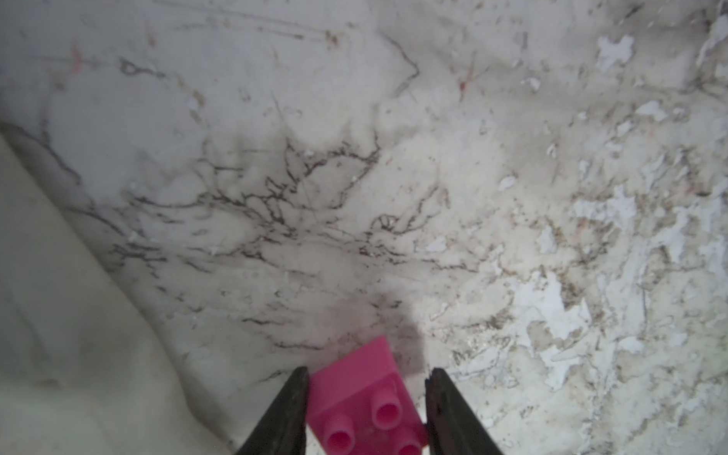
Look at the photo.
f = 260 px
Input: Check whether the distance from the camera to the surface at (507,198) exceeds 5.6 inches. Write 1 for yes and 0 for no.
Output: 0
Input: Tell me the distance from the viewpoint to the surface at (651,395). Answer in inches.
Output: I'd say 5.0 inches.
Input: What distance separates the surface at (458,383) from the camera, in inches?
Output: I'd estimate 4.2 inches.
Input: Estimate the distance between the camera and the pink brick at (364,399). Answer in inches.
Output: 3.1 inches, roughly.
Input: Depth of the surface at (260,347) from the viewer, in inches?
Output: Maybe 3.7 inches.
Input: Next, the distance between the surface at (399,442) and the pink brick at (364,399). Answer in inches.
Output: Around 0.7 inches.
Input: camera to the surface at (518,145) distance pls
Answer in inches.
Output: Maybe 3.8 inches.
Input: The surface at (103,402) — depth, in inches?
Output: Looks like 3.2 inches.
